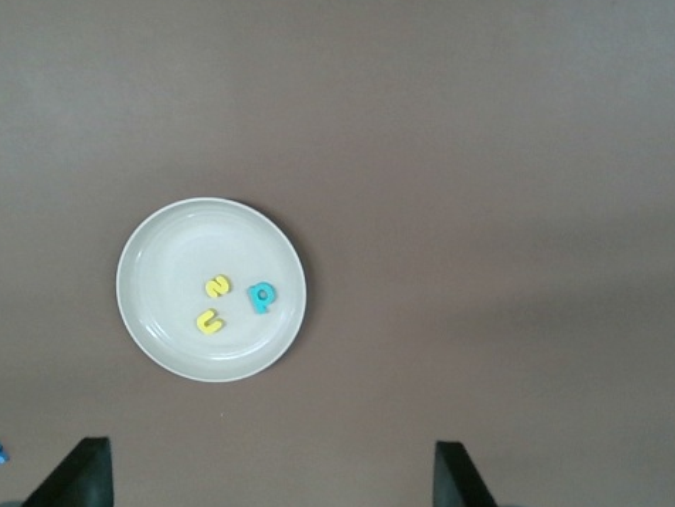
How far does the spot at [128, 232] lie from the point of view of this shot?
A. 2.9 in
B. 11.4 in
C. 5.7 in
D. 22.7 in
D
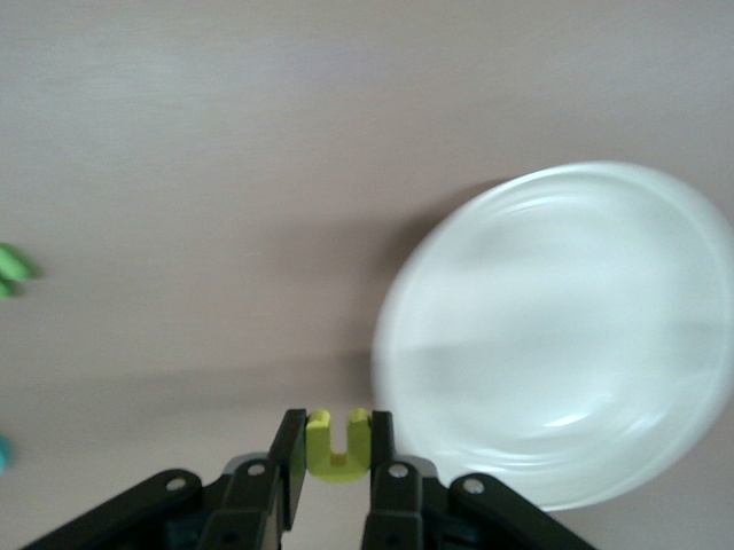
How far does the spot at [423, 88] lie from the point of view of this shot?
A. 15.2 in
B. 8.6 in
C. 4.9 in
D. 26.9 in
B
